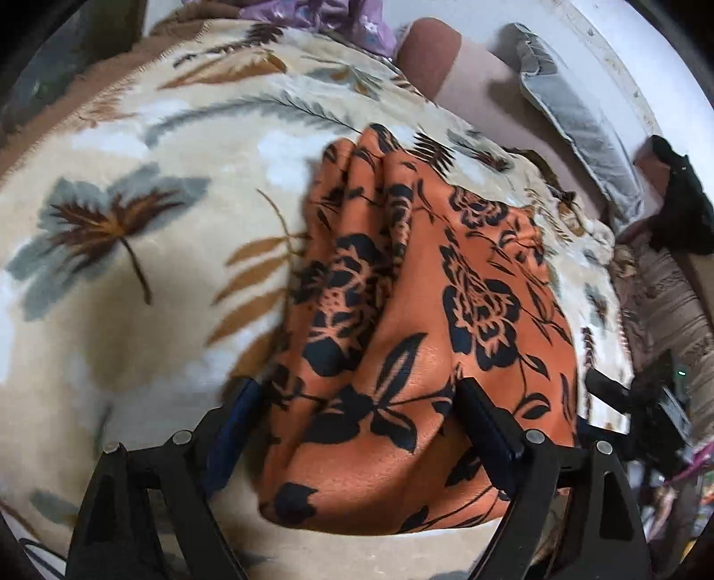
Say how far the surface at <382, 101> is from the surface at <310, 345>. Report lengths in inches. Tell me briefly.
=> A string stretched from the surface at <382, 101> to the surface at <310, 345> would measure 13.2 inches.
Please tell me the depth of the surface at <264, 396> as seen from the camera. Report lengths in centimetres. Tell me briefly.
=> The distance from the camera to the surface at <264, 396> is 10.8 centimetres.
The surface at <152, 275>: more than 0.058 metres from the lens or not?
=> yes
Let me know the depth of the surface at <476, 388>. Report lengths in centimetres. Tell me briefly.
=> The camera sees the surface at <476, 388> at a depth of 9.2 centimetres.
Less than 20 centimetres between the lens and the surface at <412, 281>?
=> yes
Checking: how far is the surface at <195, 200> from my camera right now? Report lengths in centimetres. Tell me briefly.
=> In this image, the depth of the surface at <195, 200> is roughly 13.2 centimetres.
